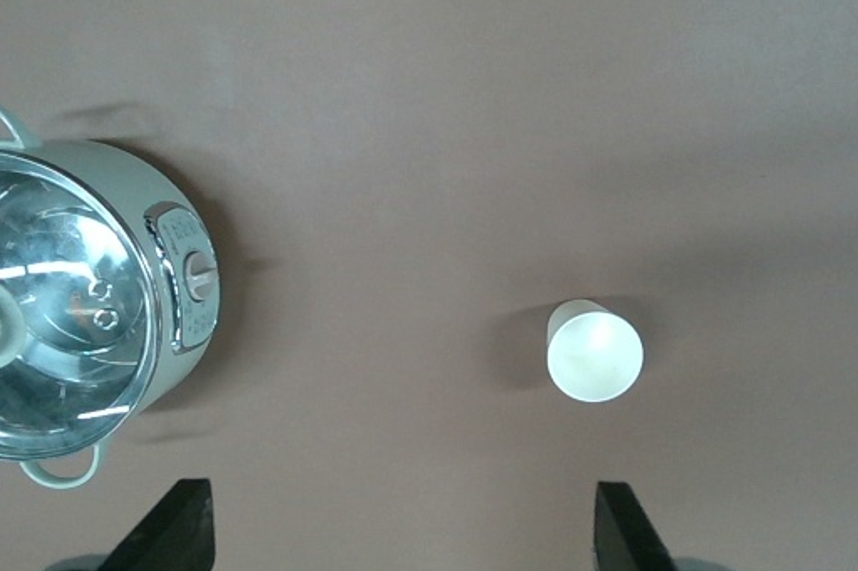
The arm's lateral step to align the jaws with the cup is 5.1 inches to the right.
